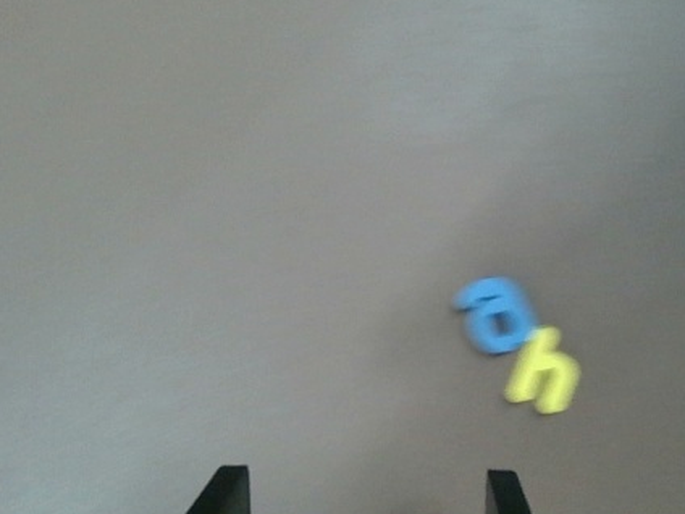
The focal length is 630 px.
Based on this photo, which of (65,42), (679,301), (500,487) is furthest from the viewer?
(65,42)

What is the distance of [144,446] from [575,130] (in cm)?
23.5

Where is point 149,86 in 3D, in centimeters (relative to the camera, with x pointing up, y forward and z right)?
(7.4, 28.4, -8.3)

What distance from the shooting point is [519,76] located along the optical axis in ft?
0.89

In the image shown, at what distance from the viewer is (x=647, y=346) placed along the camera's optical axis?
0.27 metres

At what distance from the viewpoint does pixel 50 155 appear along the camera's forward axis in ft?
0.94

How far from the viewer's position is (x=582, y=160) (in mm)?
269

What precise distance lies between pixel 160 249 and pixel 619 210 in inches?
7.96

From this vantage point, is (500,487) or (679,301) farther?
(679,301)

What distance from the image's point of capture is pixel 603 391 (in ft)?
0.87

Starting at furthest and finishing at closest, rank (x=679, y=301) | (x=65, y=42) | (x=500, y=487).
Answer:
1. (x=65, y=42)
2. (x=679, y=301)
3. (x=500, y=487)

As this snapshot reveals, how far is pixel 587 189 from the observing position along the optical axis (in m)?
0.27

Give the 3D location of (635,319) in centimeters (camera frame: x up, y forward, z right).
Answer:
(-2.8, 26.5, 13.0)

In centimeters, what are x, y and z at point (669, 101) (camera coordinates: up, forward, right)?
(6.9, 26.6, 14.5)

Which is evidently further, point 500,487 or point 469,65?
point 469,65

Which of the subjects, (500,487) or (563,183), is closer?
(500,487)

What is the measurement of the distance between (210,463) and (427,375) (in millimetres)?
102

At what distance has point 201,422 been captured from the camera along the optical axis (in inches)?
10.96

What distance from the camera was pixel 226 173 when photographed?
0.28 metres

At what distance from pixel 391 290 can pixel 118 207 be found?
124 mm

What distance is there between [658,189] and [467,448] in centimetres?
14.3

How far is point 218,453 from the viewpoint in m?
0.28

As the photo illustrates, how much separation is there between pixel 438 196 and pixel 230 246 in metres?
0.09
